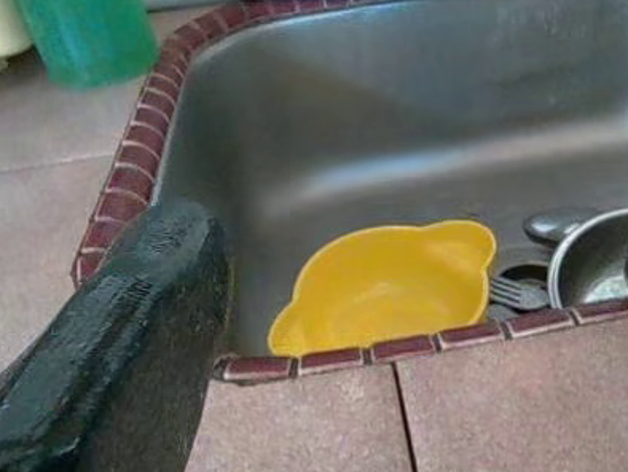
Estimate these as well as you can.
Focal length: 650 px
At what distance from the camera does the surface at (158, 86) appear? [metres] approximately 0.353 metres
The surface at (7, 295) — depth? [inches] approximately 9.0 inches
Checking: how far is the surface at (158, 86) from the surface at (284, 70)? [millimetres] approximately 121 millimetres
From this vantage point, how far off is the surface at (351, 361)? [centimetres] approximately 17.7 centimetres
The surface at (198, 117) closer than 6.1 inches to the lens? no
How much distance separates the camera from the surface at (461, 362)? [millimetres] approximately 169 millimetres
